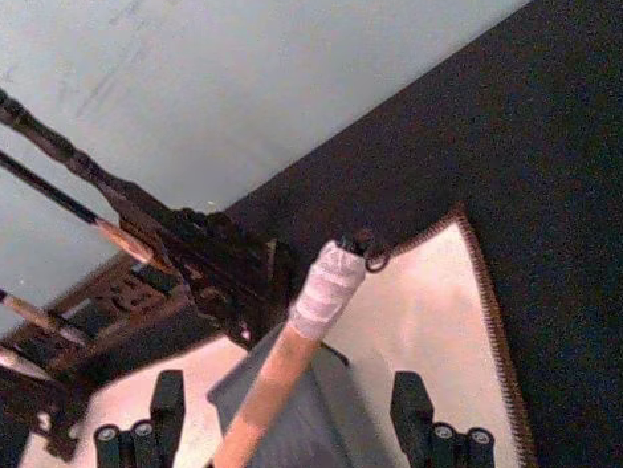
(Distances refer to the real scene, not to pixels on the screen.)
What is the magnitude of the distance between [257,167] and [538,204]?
26.9cm

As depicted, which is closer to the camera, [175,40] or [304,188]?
[175,40]

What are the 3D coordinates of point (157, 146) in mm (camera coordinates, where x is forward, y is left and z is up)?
(459, 139, 79)

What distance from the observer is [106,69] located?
0.402 meters

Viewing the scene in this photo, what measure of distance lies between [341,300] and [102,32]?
32.5cm

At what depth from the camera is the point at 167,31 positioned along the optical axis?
0.378 metres

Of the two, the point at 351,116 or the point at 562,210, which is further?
the point at 351,116

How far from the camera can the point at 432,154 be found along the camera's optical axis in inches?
13.34

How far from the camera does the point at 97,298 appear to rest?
34.9cm

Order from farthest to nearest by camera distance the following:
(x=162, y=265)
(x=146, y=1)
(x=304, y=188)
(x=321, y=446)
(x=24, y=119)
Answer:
(x=304, y=188), (x=146, y=1), (x=162, y=265), (x=24, y=119), (x=321, y=446)

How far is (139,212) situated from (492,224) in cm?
18.6

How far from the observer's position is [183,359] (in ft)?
1.321

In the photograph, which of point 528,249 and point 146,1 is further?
point 146,1

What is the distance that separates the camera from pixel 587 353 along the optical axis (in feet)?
0.697

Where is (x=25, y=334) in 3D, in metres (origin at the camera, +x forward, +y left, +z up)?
(0.381, 0.218, -0.077)

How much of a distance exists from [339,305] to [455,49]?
0.954 feet

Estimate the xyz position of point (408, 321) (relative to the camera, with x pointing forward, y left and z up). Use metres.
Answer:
(0.274, -0.049, -0.045)

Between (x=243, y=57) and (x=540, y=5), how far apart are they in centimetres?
20.5

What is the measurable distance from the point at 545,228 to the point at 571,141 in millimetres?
51

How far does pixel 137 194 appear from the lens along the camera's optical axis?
0.278 metres

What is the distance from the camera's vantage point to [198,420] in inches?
14.03

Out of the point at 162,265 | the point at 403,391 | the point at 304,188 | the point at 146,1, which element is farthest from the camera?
the point at 304,188

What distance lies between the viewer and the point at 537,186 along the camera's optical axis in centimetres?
27.0
